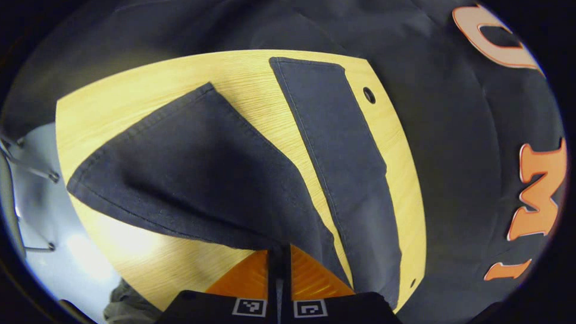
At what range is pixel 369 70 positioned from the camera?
0.573 metres

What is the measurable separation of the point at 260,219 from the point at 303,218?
62 millimetres

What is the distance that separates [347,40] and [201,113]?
675 mm

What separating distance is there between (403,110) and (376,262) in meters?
0.565

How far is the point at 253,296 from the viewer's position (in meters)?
0.068

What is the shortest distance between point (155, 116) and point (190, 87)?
0.225ft

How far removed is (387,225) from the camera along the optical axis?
40.8 cm

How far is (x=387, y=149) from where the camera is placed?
488 mm

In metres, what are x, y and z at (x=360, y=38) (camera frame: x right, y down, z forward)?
(0.276, -0.530, 0.536)

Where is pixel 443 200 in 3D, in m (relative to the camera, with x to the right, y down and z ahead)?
(0.588, 0.156, 0.530)

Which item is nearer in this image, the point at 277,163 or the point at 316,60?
the point at 277,163

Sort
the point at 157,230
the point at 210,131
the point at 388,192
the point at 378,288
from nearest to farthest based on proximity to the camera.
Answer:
1. the point at 157,230
2. the point at 210,131
3. the point at 378,288
4. the point at 388,192

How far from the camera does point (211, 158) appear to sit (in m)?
0.224

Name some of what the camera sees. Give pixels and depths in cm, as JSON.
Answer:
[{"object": "pale wooden tabletop", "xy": [163, 80], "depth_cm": 20.2}, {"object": "jeans", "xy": [198, 176], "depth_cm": 21.2}]

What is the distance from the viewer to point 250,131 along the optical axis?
253 mm

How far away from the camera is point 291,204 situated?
25.2 cm

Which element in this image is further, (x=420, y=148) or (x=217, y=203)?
(x=420, y=148)

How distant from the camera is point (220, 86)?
0.252m
